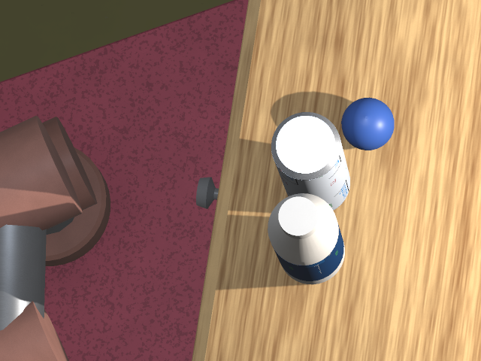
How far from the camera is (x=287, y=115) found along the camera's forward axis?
1860 mm

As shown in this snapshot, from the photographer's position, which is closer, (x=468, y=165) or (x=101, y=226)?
(x=468, y=165)

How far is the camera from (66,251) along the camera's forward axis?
217.3 cm

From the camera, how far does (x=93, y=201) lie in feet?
6.87

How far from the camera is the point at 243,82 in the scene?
1881 mm

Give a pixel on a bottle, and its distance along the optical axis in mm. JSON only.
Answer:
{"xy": [307, 238], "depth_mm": 1712}

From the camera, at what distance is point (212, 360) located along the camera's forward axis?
5.973 feet

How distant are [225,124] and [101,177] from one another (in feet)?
0.44

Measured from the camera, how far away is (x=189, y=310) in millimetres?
2183

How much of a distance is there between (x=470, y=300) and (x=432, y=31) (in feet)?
0.74

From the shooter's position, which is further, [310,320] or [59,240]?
[59,240]

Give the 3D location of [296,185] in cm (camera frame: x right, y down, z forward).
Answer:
(4.3, 0.4, 173.8)

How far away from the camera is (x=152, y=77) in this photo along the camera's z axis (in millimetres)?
2239

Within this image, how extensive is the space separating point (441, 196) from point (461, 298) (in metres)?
0.09

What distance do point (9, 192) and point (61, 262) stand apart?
36.7 centimetres

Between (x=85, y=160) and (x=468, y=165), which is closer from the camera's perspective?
(x=468, y=165)

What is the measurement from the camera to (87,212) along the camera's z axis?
2.18m

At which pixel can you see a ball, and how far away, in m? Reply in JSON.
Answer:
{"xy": [367, 123], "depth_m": 1.807}

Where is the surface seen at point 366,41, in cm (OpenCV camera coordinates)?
(10.4, -11.4, 186.7)
